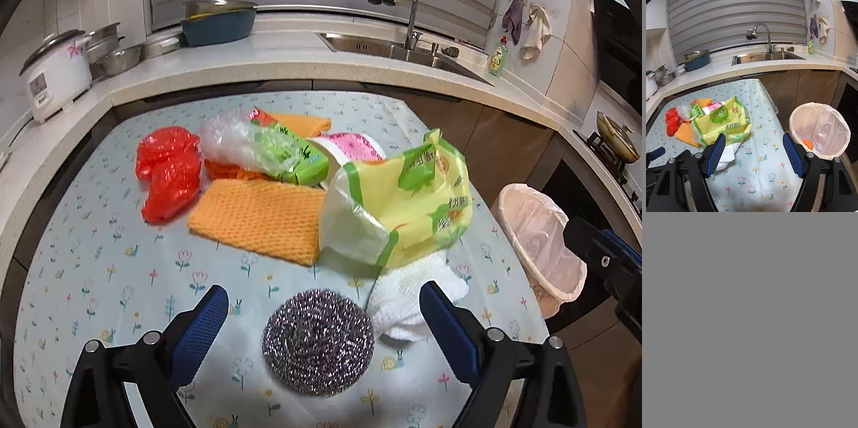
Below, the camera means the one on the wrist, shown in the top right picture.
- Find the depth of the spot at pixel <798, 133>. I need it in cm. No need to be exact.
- ~46 centimeters.
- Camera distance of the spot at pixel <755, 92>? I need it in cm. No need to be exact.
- ~45 centimeters.
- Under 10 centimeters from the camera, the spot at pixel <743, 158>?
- No.
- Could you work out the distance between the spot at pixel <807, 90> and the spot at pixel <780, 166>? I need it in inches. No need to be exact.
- ~28 inches.
